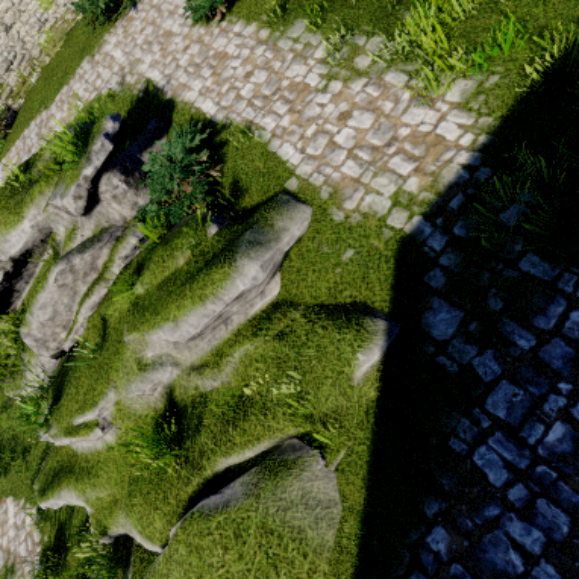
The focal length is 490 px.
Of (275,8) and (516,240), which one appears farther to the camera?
(275,8)

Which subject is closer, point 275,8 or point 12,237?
point 275,8

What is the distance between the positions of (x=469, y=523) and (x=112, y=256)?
22.7ft

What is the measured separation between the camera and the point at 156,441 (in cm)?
663

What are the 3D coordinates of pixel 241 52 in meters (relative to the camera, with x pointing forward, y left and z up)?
(9.43, 0.99, 4.81)

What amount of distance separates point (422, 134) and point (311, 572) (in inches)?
209

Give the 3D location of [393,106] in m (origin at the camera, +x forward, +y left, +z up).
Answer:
(6.90, -1.43, 2.59)

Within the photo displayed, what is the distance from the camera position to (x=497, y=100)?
611cm

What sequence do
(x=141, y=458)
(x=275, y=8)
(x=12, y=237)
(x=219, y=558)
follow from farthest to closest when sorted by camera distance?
(x=12, y=237) → (x=275, y=8) → (x=141, y=458) → (x=219, y=558)

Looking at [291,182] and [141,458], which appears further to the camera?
[291,182]

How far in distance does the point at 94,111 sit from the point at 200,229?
14.9 ft

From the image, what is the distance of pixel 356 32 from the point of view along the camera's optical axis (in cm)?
767

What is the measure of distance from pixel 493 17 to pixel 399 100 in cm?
156

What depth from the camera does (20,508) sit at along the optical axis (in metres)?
12.1

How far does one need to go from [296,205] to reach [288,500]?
3.88 m

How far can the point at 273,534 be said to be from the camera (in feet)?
17.7

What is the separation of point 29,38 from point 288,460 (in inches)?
738

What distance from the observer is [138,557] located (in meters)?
6.61

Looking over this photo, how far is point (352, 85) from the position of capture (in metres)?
7.47

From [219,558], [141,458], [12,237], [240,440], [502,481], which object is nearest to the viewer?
[502,481]

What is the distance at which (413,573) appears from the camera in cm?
481

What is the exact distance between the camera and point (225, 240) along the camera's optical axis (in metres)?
6.96

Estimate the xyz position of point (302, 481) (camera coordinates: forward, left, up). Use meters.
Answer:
(5.53, -0.10, -2.07)
